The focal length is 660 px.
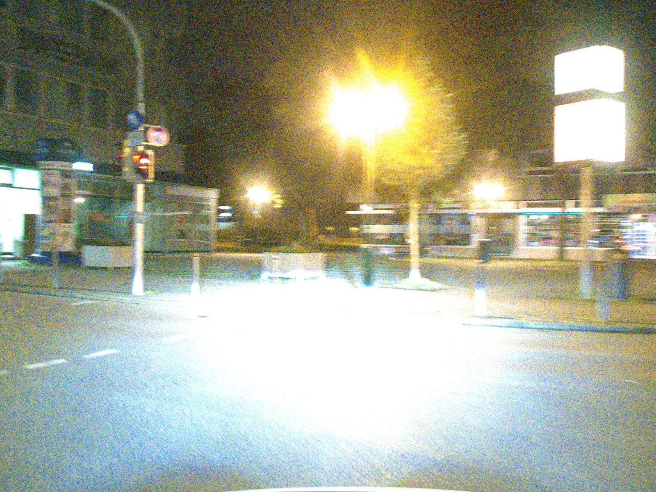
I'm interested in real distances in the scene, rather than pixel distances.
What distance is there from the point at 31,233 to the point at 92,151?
4224mm

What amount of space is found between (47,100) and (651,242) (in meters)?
30.3

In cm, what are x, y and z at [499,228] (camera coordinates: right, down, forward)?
(1020, -98, 3949)

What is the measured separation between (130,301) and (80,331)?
3.53 metres

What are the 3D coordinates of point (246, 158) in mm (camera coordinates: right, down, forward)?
(-4435, -4509, 35820)

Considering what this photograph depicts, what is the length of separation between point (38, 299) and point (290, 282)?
6.19m

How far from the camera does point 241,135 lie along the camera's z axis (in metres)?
34.3

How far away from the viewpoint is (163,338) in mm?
9157

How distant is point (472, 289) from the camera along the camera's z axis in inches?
632

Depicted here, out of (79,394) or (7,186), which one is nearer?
(79,394)

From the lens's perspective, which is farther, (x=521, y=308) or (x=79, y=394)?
(x=521, y=308)

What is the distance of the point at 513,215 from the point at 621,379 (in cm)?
3684

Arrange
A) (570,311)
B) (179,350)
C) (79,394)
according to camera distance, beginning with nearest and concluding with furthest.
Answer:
1. (79,394)
2. (179,350)
3. (570,311)

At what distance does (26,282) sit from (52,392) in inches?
422

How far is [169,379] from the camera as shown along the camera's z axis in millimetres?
6732

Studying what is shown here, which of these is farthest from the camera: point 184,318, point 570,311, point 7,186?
point 7,186

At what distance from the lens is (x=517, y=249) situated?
1499 inches

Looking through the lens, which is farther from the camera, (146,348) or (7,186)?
(7,186)

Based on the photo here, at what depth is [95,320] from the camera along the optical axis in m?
10.5

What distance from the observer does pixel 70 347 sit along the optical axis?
327 inches

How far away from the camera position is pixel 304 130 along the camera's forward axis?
37.9 meters

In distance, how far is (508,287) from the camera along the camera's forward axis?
1723 cm

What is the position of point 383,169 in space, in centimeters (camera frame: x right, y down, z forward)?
(139, -182, 1652)
